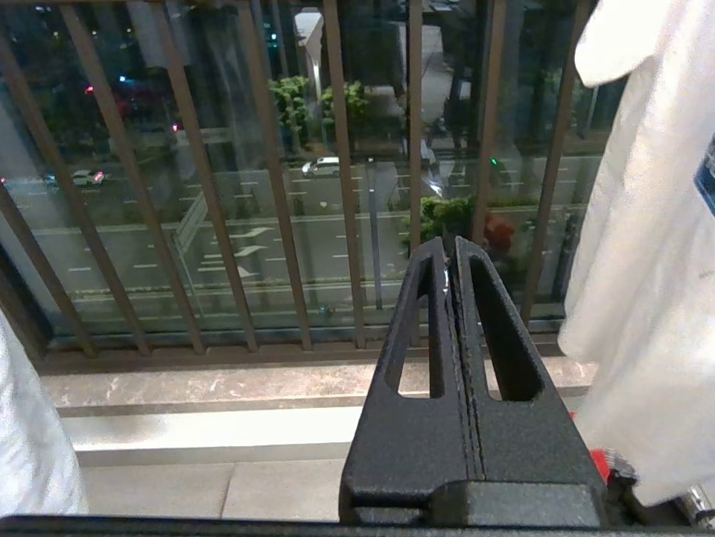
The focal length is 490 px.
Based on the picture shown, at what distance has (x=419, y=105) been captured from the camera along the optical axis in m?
0.86

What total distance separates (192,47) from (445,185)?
50.8 cm

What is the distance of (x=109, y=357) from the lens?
129.0cm

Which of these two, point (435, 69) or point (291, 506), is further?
point (291, 506)

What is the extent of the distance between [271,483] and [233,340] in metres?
0.40

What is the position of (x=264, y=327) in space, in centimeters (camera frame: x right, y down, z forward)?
(-22.9, 14.7, 124.2)

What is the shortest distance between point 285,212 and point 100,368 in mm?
689

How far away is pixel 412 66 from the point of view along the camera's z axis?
82.3 centimetres

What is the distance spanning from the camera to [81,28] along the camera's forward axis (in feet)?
2.72

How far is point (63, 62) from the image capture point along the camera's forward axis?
2.861 ft

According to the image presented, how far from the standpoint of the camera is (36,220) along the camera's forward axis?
42.45 inches

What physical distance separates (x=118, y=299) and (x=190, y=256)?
0.22m

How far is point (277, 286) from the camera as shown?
115.2 cm

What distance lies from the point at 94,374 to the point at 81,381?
3.1 centimetres

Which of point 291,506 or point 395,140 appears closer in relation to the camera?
point 395,140

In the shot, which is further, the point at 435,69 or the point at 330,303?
the point at 330,303

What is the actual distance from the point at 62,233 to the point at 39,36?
402mm

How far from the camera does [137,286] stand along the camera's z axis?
1.17 meters

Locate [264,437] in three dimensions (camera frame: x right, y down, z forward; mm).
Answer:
(-253, 461, 1347)

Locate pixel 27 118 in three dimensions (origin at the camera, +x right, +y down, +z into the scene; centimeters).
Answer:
(-59.3, -27.0, 93.8)

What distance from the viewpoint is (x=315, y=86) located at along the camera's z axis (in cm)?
86.1
